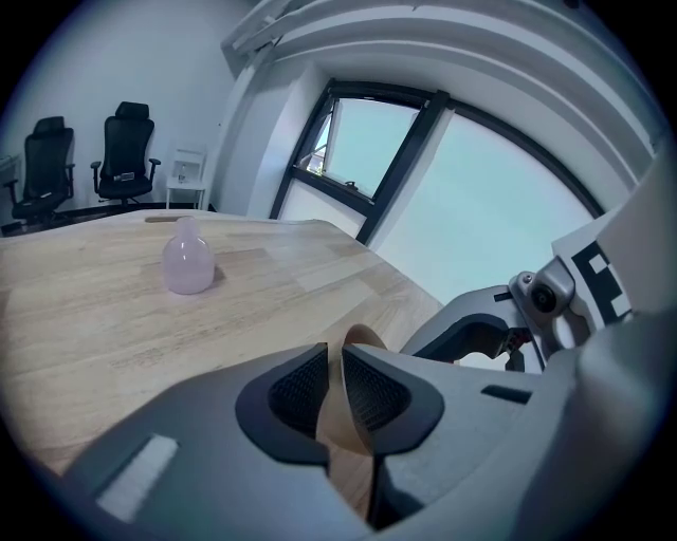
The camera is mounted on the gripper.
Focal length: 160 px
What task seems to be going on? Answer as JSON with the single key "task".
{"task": "gripping a tan, curved object at the table"}

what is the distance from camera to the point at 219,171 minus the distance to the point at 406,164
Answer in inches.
Estimated 28.4 inches.

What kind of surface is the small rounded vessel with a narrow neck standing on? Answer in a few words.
A light wooden tabletop.

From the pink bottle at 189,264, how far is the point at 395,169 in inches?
Just about 40.4 inches.

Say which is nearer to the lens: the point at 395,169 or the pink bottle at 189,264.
It looks like the pink bottle at 189,264 is nearer.

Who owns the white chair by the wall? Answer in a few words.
Can't tell from the photo.

